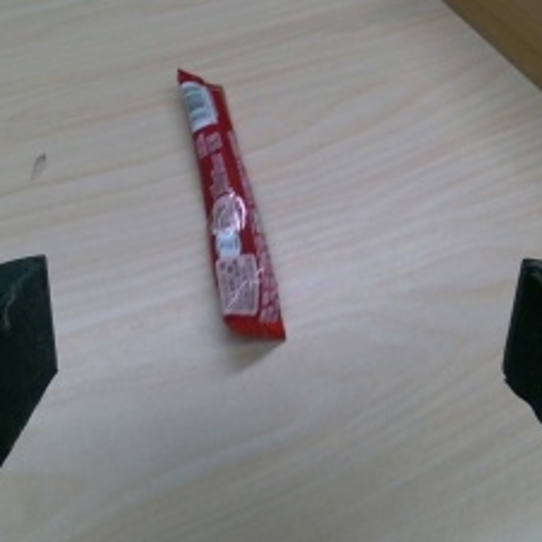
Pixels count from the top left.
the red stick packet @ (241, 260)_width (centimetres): 2.0
